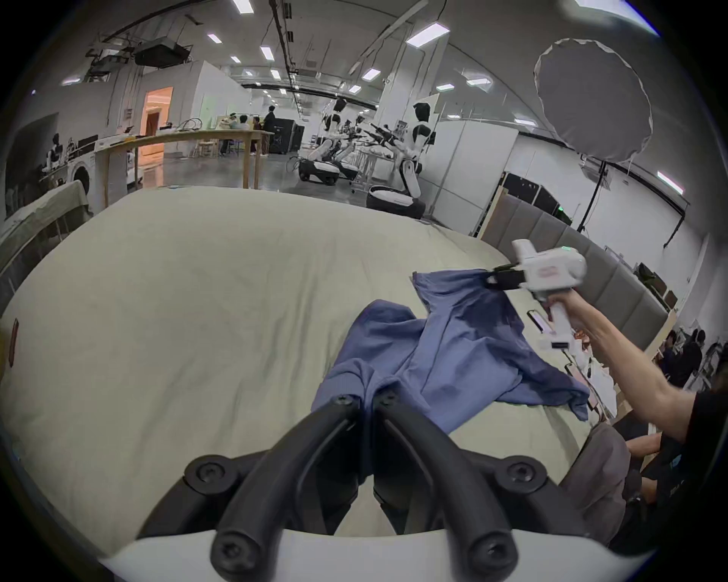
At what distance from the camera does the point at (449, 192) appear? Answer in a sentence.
The point at (449, 192) sits about 2.94 metres away.

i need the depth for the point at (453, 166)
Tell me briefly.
Depth: 2.79 metres.

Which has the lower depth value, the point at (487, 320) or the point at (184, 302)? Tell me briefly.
The point at (184, 302), it seems.

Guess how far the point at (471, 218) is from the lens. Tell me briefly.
Maybe 2.60 metres.

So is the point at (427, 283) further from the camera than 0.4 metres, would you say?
yes

